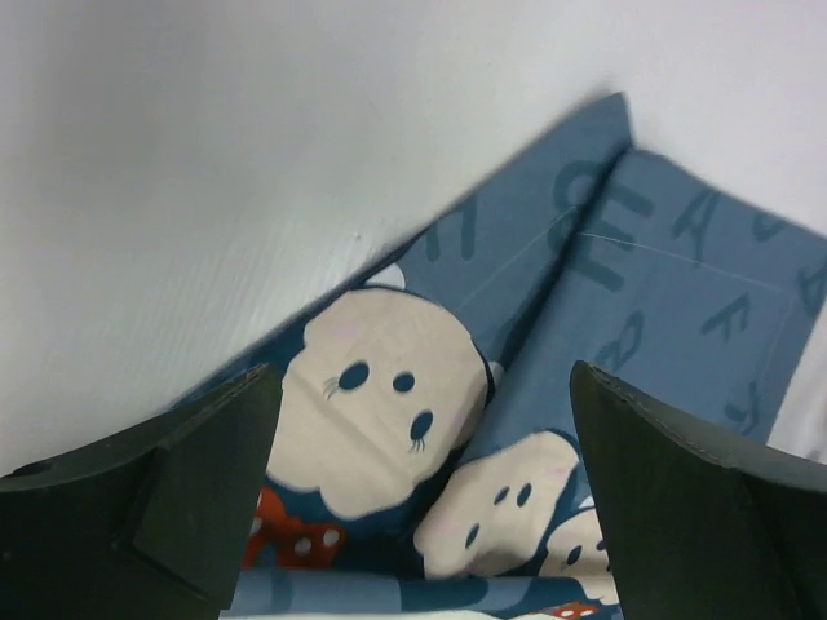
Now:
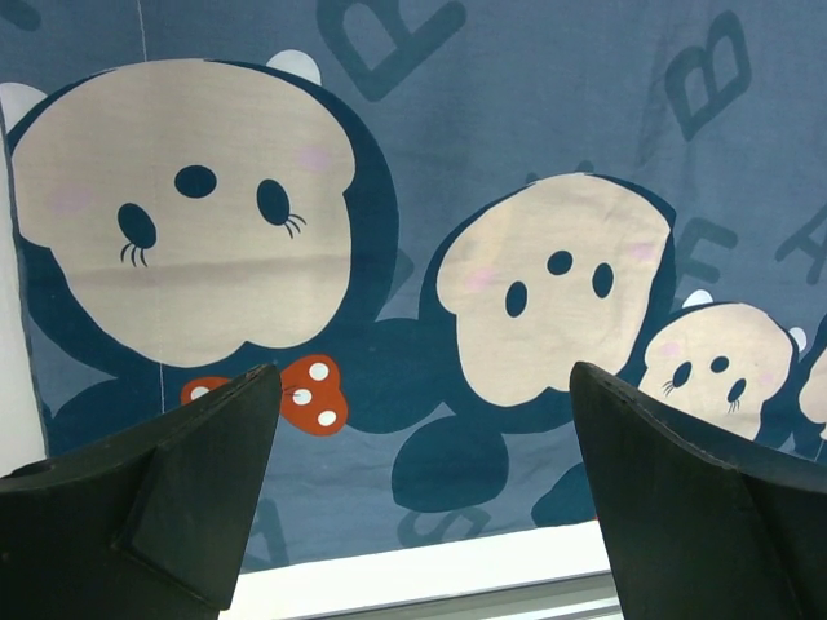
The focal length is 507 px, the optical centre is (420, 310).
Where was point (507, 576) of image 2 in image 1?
out of view
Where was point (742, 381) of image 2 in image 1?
hidden
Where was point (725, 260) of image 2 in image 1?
hidden
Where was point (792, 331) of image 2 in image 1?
hidden
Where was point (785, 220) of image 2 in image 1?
hidden
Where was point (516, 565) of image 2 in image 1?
out of view
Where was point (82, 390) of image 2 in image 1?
hidden
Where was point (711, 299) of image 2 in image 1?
hidden
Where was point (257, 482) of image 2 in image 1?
on the gripper
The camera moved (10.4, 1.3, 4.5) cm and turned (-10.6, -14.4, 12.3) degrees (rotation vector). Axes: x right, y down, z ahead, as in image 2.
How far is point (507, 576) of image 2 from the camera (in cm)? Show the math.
Same point in image 1: out of view, so can't triangulate
Estimated depth ≈ 35.7 cm
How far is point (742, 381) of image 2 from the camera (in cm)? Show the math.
Same point in image 1: hidden, so can't triangulate
Estimated depth ≈ 35.1 cm
